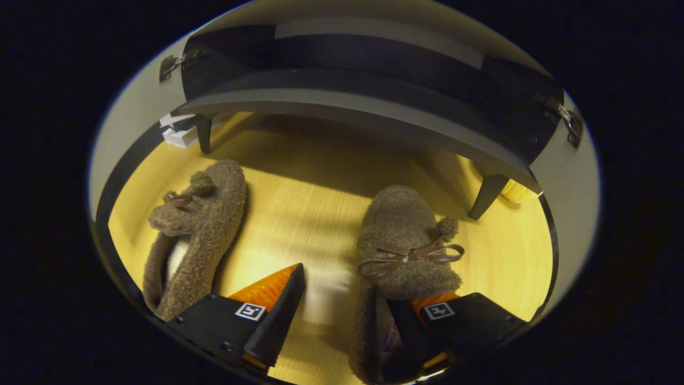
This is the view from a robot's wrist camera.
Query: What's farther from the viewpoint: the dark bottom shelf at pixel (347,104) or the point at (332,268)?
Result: the point at (332,268)
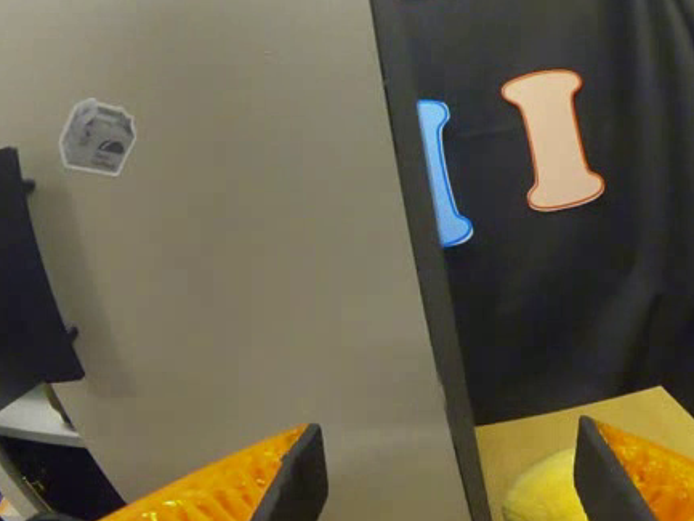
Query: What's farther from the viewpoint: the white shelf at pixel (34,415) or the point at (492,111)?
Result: the point at (492,111)
